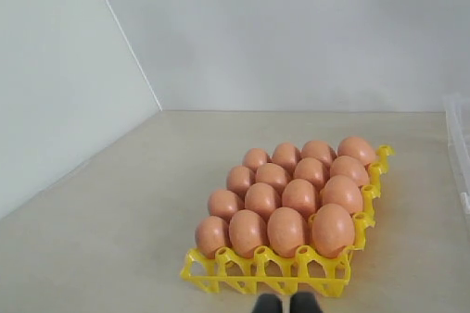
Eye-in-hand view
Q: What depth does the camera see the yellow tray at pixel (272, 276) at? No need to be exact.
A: ~463 mm.
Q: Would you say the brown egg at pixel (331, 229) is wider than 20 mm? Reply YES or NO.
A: YES.
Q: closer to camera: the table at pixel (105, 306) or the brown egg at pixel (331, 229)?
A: The brown egg.
